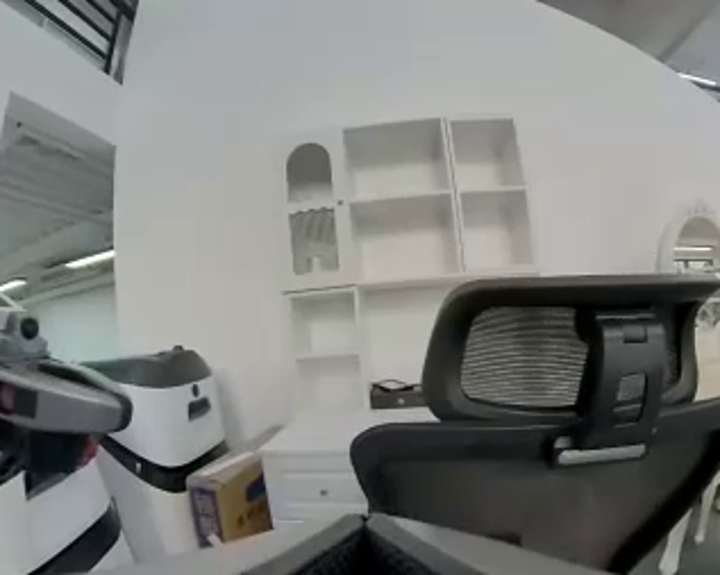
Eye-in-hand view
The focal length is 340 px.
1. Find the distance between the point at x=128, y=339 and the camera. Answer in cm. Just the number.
169.0
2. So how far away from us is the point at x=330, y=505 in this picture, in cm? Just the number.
85.7
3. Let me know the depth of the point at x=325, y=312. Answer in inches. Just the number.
56.3
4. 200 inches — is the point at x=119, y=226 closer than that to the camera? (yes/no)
Yes.
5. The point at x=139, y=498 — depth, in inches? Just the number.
36.0
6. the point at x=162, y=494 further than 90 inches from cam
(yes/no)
No.
